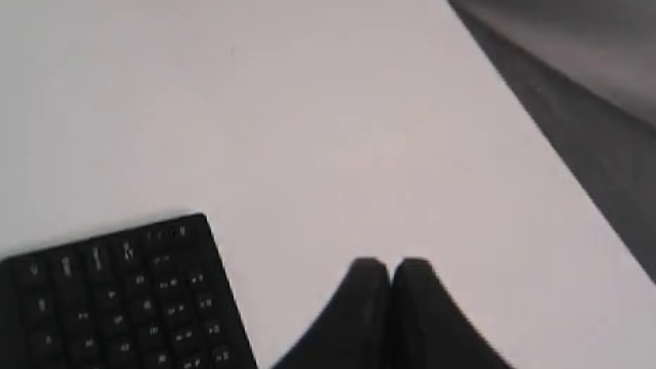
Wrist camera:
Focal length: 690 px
Taken left-right from the claw, the keyboard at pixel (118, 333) is located 0.167m left.
To be level with the keyboard, the gripper must still advance 0.281m.
